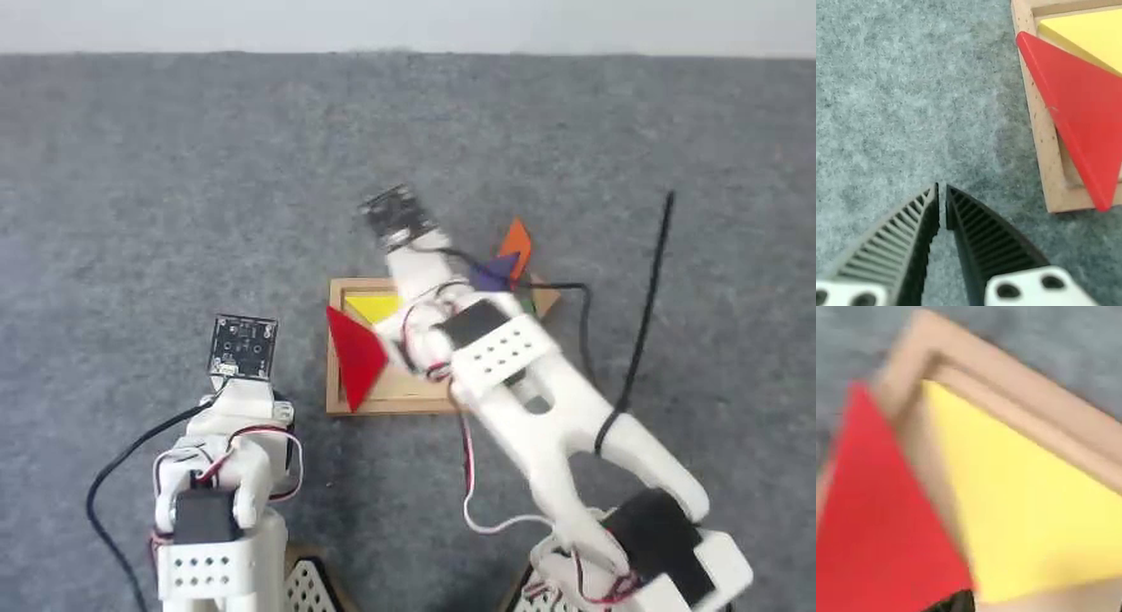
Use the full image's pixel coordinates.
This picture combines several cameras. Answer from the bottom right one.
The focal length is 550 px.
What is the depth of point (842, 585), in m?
0.171
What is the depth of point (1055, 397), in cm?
16.9
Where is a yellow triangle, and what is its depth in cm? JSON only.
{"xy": [1037, 517], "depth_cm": 17.1}
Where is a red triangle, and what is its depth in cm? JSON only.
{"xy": [867, 553], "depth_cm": 17.2}
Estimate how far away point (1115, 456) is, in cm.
16.7
